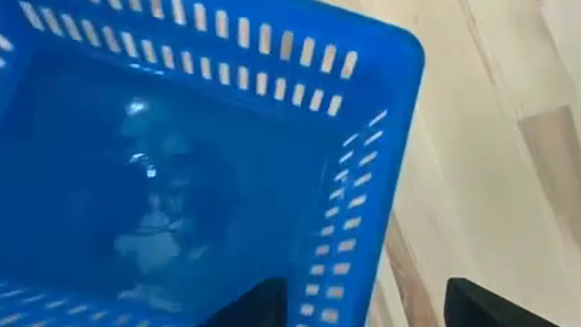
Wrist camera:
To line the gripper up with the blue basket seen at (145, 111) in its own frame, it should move 11.5 cm left and 2.5 cm up.
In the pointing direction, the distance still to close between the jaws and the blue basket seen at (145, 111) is 16.3 cm.
